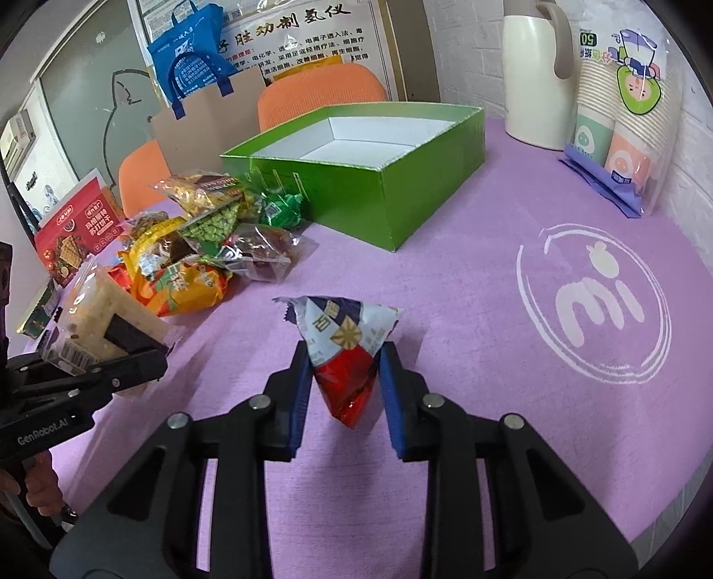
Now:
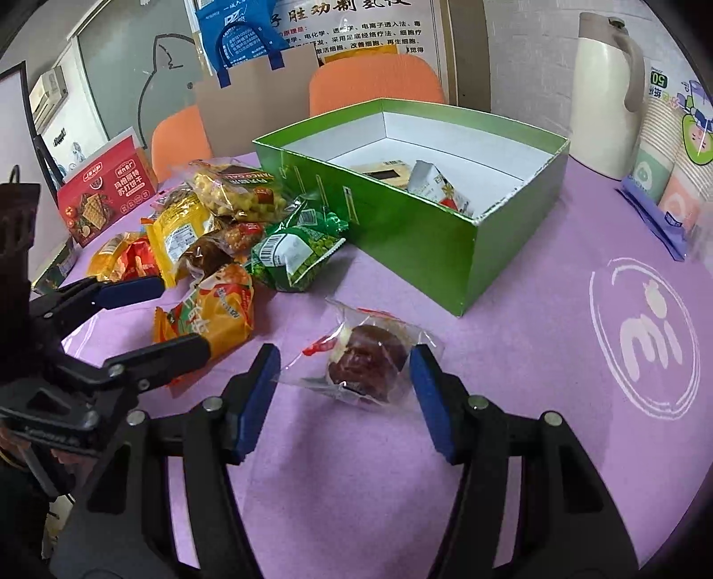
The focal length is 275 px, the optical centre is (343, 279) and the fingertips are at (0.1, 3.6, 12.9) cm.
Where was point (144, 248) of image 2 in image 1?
[119, 273]
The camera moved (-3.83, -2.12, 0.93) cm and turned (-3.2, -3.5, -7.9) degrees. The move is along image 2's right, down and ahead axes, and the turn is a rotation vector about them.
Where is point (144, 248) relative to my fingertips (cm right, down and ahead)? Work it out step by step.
Same point in image 1: (119, 273)
Lens distortion: too large to triangulate
Depth by eye ≈ 21.7 cm
Right of the camera ≈ -19.7 cm
Down from the camera ≈ -3.1 cm
Offset = (right, down, depth) - fingertips = (-19.7, -3.1, 21.7) - (0.1, 3.6, 12.9) = (-19.8, -6.7, 8.8) cm
Between the fingers? no
